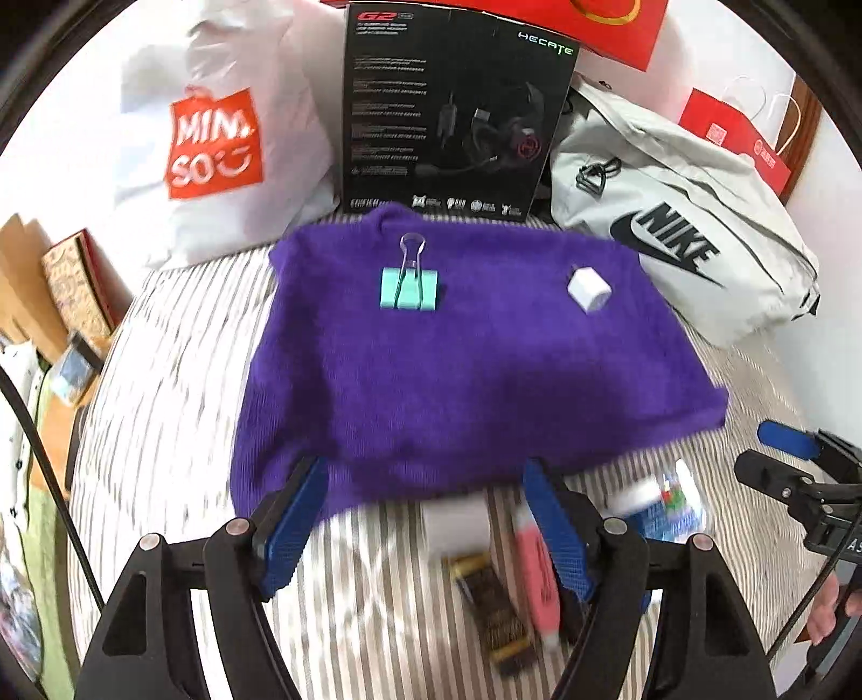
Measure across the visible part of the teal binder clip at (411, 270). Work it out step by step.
True size ≈ 4.0 cm
Edges: (383, 269), (437, 272)
Size in the image = sqrt((437 - 383)^2 + (272 - 269)^2) = 54 px
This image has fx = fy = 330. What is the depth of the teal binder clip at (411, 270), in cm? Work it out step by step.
Depth = focal length * true size / size in the image = 330 * 4.0 / 54 = 24.4 cm
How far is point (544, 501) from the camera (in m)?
0.09
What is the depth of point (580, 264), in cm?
29.4
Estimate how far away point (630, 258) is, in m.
0.28
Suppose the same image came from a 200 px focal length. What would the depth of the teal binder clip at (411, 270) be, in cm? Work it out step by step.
Depth = focal length * true size / size in the image = 200 * 4.0 / 54 = 14.8 cm
